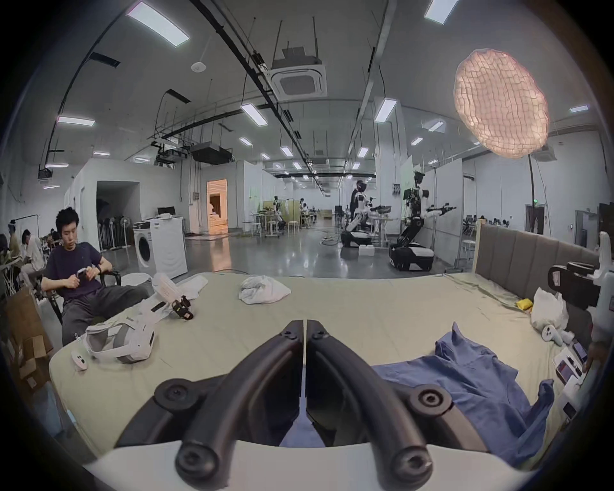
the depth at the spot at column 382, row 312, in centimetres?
Approximately 63.9 cm.

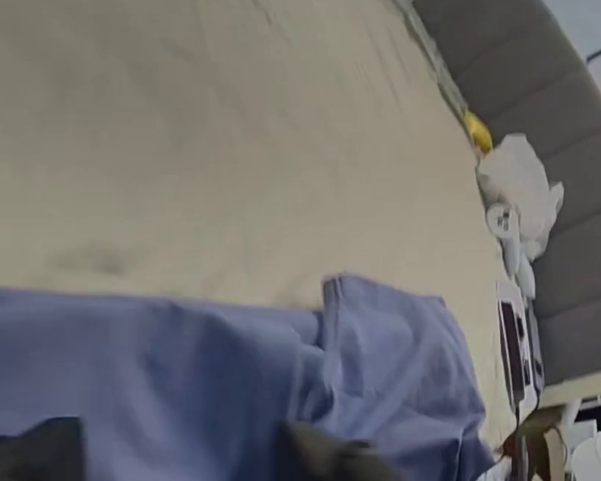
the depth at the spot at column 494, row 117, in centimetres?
Approximately 96.6 cm.

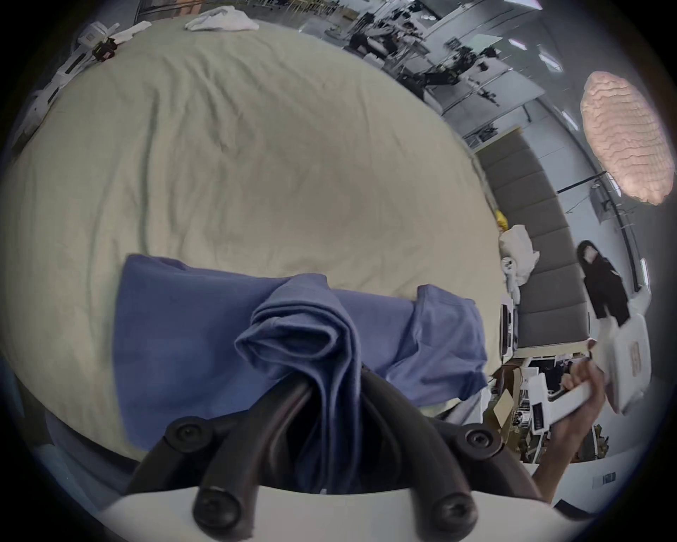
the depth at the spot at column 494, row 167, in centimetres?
Approximately 78.1 cm.

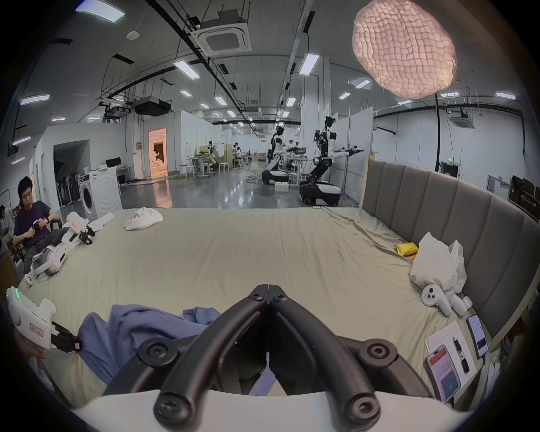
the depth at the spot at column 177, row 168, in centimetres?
Approximately 587.1 cm.

